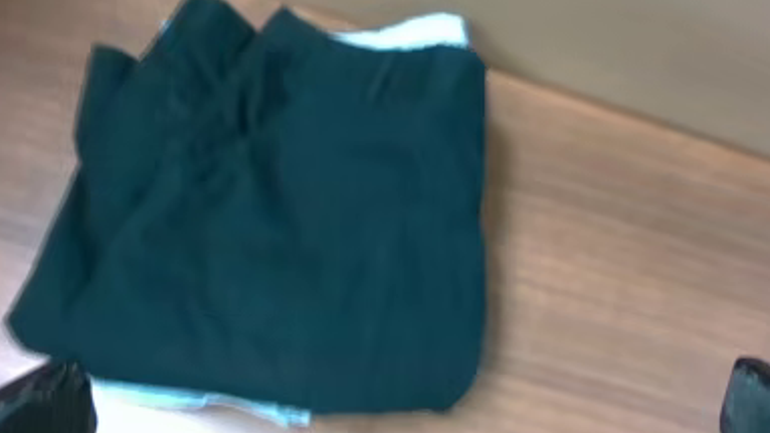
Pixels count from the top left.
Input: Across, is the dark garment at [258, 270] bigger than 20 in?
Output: No.
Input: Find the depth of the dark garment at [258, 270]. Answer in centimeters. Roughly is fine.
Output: 39 cm.
